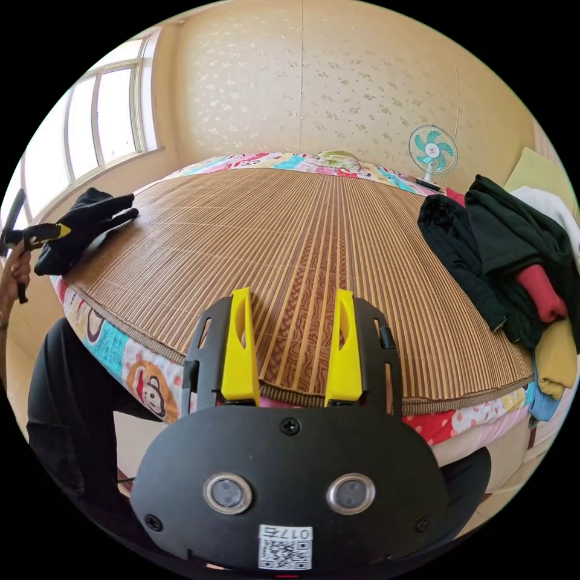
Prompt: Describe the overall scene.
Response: A fisheye view shows a bedroom with a brown slatted mat spread over a bed with colorful bedding. Dark clothing lies on the left side, and a pile of clothes in several colors sits on the right. A window is on the left, patterned wallpaper covers the far wall, and a fan with teal blades stands toward the back right.

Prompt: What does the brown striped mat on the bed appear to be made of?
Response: It appears to be made of thin strips of bamboo or a similar woody material.

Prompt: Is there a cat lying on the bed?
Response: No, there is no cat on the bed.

Prompt: I need to know: is the surface at [313, 330] nearer the camera than the mat located at [314, 241] is? Answer yes or no.
Response: Yes.

